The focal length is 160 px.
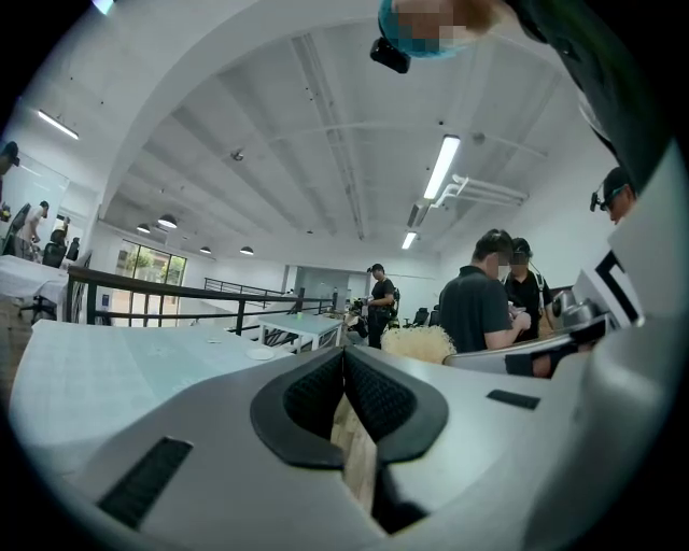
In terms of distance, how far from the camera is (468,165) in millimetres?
1900

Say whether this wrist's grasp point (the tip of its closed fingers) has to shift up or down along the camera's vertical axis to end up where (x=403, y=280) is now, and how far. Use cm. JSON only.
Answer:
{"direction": "down", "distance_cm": 34.0}

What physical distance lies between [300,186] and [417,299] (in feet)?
16.475

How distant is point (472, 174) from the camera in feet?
6.708

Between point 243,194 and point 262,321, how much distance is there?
4.130 metres

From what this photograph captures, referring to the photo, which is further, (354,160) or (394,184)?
(394,184)

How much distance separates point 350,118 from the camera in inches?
67.15

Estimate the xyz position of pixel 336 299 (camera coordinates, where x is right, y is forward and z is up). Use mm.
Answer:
(-193, 5936, -1129)

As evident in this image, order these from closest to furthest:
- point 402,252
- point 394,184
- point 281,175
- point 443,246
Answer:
point 394,184
point 281,175
point 443,246
point 402,252

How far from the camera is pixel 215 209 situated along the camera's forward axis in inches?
184.23

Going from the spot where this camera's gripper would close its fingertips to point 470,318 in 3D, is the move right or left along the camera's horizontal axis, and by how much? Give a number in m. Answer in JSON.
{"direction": "right", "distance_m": 0.534}

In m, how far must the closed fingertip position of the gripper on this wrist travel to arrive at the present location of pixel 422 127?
2.712

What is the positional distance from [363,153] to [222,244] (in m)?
6.675

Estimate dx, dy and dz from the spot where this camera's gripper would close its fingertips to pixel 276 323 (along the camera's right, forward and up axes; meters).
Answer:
(-0.762, 1.637, -0.572)

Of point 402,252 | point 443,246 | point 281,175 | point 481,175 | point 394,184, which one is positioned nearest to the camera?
point 481,175

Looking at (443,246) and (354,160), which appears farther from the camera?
(443,246)

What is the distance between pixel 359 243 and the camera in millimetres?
6068

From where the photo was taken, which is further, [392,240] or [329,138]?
[392,240]

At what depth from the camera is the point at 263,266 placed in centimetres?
602.6

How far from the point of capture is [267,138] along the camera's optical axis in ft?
7.067

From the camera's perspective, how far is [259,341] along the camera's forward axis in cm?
171.3

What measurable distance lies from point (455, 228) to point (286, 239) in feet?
19.069

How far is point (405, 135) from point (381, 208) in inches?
84.49

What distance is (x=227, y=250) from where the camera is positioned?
6044 millimetres

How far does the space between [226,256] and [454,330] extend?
7.618m

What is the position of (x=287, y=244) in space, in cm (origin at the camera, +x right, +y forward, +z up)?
(-214.1, 627.0, 98.0)

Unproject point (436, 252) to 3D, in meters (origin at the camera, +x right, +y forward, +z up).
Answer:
(3.497, 5.473, 0.625)
